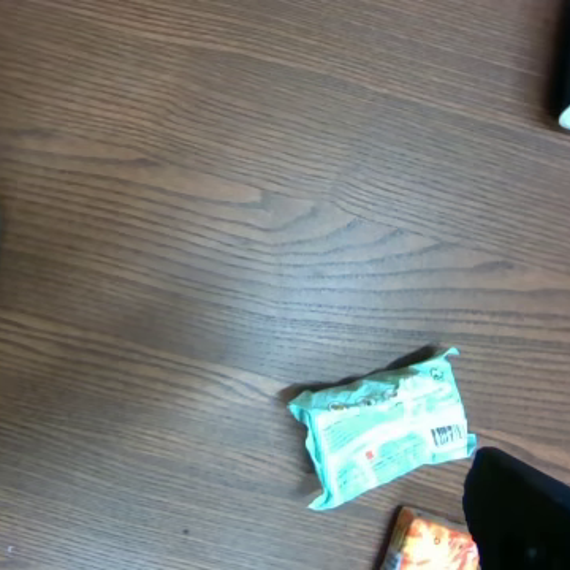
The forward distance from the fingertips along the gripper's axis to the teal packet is 19.1cm.
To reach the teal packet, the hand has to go right.
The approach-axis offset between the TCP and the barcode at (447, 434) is 19.4cm.
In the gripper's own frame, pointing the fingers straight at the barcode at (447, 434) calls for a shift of 15.1cm to the right and 16.8cm down.
